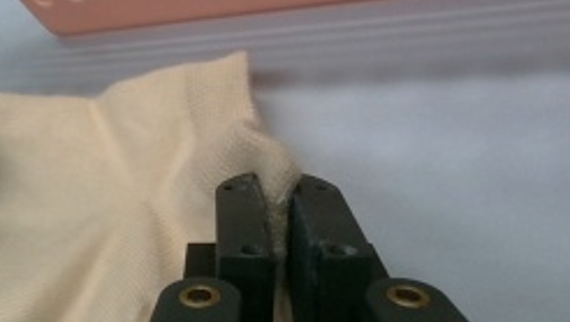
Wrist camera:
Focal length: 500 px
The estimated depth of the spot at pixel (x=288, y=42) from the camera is 159mm.
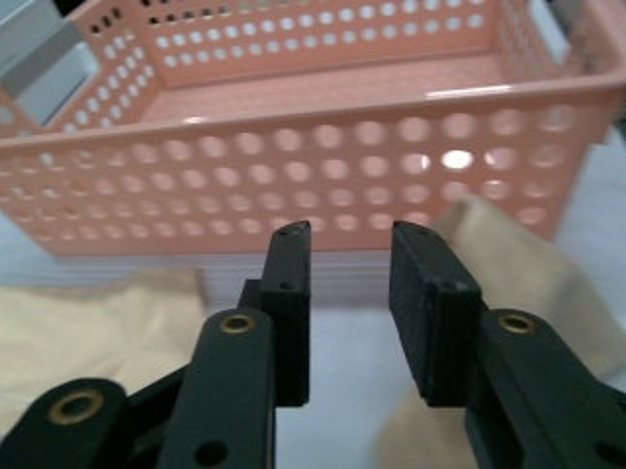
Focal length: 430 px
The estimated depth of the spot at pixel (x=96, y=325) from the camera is 207mm.
